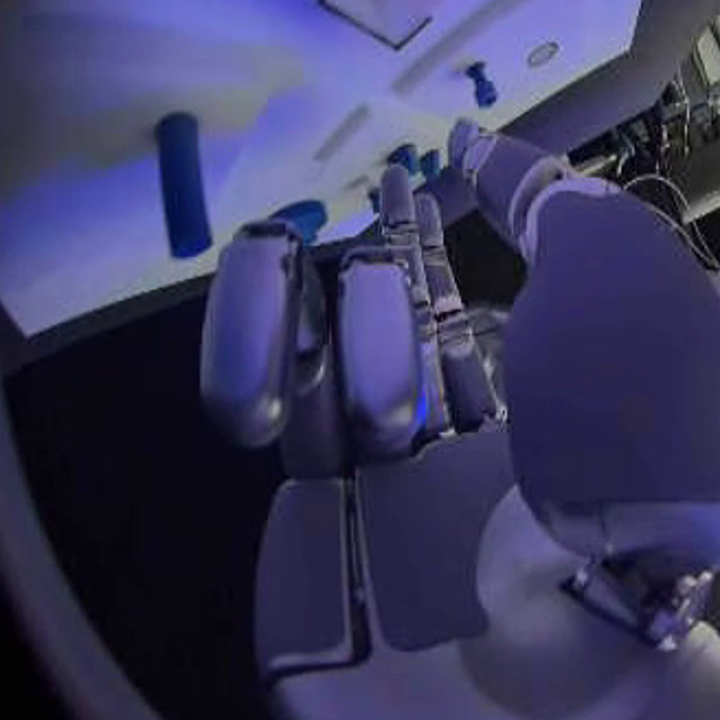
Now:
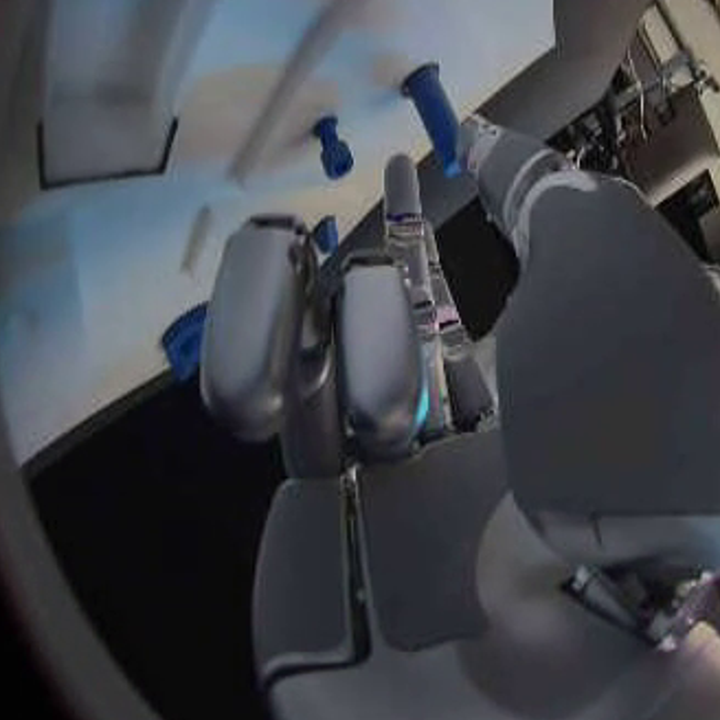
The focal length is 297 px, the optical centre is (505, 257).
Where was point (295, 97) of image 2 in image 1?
[467, 41]
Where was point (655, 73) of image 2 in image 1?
[703, 92]
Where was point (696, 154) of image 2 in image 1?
out of view
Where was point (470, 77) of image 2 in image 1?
[566, 63]
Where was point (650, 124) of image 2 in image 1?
[693, 140]
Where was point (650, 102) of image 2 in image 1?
[696, 119]
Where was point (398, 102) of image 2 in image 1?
[519, 68]
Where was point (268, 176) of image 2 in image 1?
[417, 97]
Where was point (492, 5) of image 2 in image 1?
[598, 13]
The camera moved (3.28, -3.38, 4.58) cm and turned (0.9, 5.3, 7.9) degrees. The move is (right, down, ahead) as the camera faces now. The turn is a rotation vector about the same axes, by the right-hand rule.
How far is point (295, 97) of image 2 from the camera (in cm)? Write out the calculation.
In image 1: (467, 41)
Lens distortion: too large to triangulate
Depth by eye ≈ 8.5 cm
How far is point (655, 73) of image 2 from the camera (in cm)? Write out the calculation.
In image 1: (703, 92)
Lens distortion: too large to triangulate
Depth by eye ≈ 129.0 cm
